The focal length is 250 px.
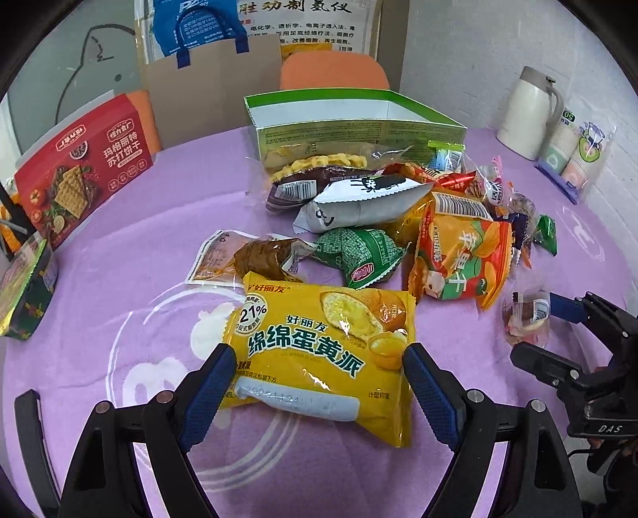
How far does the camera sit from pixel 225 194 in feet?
0.79

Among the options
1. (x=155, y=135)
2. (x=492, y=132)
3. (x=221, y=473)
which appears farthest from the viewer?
(x=155, y=135)

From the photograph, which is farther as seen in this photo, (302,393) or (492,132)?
(492,132)

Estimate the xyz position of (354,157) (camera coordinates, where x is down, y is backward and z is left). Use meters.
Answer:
(-0.088, -0.158, -0.024)

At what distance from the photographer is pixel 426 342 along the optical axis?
14.8 cm

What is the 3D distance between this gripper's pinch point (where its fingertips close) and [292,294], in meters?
0.03

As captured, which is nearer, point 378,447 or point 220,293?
point 378,447

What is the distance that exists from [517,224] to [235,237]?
243 millimetres

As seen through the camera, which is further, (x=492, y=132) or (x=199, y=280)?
(x=492, y=132)

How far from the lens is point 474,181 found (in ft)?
0.68

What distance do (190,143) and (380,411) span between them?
0.47m

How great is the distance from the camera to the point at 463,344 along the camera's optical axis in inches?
5.76

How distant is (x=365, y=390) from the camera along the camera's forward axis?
102mm

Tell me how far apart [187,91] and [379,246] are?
2.495 feet

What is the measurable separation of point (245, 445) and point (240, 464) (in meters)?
0.01

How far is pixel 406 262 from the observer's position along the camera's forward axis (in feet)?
0.61

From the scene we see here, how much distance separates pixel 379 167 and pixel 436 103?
36.56 inches

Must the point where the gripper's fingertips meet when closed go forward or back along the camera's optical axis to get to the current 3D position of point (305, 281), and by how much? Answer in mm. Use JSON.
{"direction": "forward", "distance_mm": 45}

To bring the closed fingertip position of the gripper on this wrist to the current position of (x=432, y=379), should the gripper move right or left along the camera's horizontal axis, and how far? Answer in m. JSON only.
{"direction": "right", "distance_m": 0.043}

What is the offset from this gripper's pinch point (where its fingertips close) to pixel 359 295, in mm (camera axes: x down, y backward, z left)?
(-26, -9, -22)

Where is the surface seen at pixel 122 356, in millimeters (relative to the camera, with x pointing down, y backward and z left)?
(57, -133, 148)

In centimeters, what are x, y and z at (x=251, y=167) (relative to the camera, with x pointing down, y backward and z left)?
(-13.9, -27.4, 8.6)

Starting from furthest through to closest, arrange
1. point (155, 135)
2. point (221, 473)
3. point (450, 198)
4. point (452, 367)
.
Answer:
point (155, 135) > point (450, 198) > point (452, 367) > point (221, 473)

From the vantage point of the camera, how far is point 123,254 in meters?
0.19

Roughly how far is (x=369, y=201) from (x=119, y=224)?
288 millimetres

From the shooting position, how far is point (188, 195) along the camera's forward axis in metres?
0.24

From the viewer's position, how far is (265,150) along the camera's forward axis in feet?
0.70
